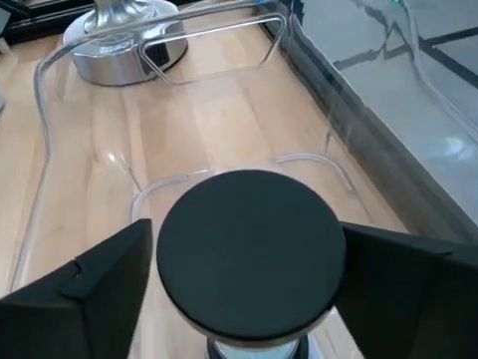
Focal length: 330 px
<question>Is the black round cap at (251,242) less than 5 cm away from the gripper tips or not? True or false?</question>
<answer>True.</answer>
